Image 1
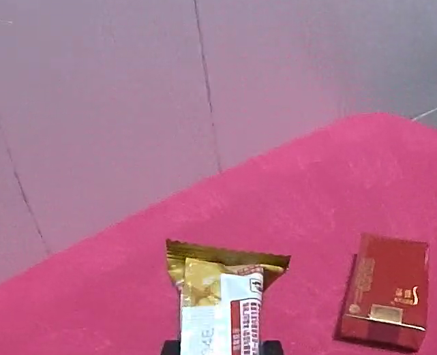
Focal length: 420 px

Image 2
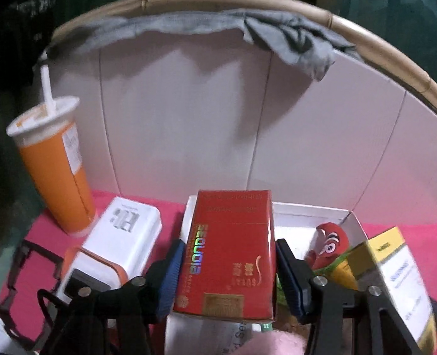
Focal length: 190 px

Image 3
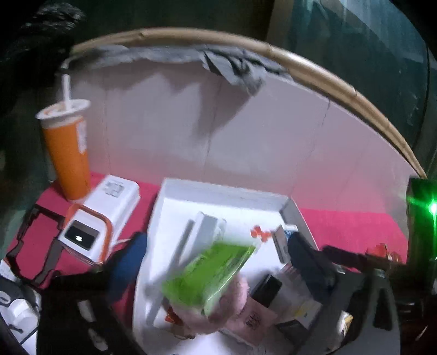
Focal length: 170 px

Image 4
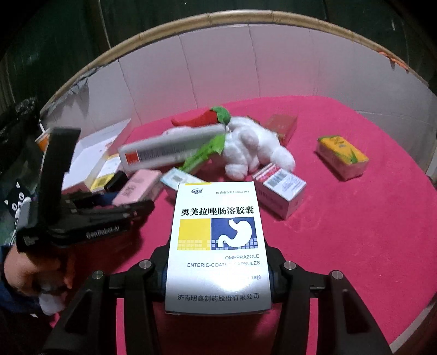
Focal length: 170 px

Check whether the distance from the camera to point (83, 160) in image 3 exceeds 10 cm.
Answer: yes
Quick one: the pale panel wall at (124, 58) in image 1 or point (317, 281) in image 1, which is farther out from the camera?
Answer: pale panel wall at (124, 58) in image 1
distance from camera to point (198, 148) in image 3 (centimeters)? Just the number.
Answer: 28.2
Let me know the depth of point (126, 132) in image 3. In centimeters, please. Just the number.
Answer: 25.6
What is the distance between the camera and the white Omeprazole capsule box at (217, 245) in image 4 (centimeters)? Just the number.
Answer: 8.4
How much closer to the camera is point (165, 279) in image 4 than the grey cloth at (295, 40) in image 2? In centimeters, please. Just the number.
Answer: 7.1
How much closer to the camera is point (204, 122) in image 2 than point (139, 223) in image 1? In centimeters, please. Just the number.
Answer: 16.2
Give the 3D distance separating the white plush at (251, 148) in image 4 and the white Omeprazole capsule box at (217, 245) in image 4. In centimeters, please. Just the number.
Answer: 13.8
